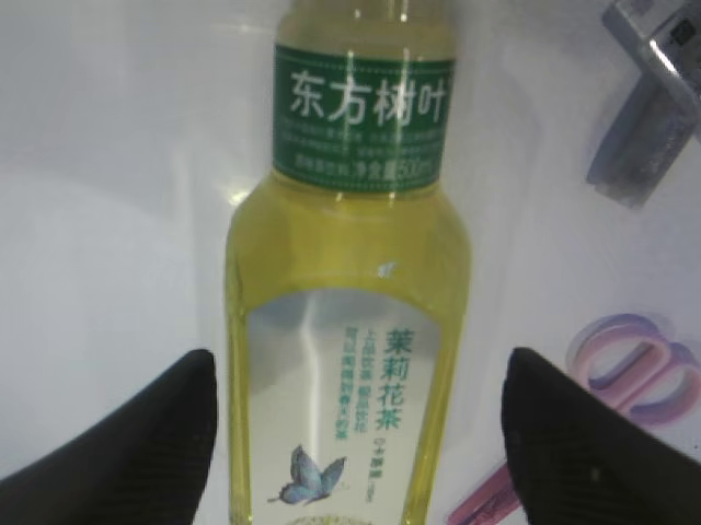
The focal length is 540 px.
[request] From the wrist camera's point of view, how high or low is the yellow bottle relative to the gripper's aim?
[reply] up by 1.3in
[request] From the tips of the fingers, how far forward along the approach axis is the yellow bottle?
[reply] 0.2in
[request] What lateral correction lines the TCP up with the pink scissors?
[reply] right by 4.2in
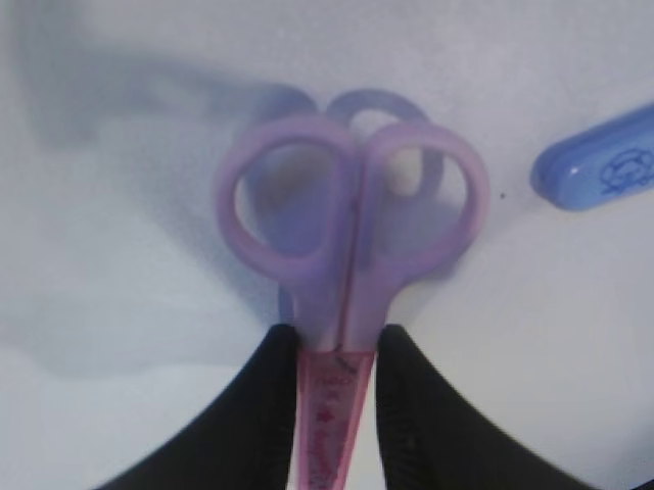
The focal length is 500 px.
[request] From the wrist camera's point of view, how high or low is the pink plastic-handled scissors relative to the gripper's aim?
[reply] up by 0.8in
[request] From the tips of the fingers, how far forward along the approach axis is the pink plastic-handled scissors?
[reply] 0.3in
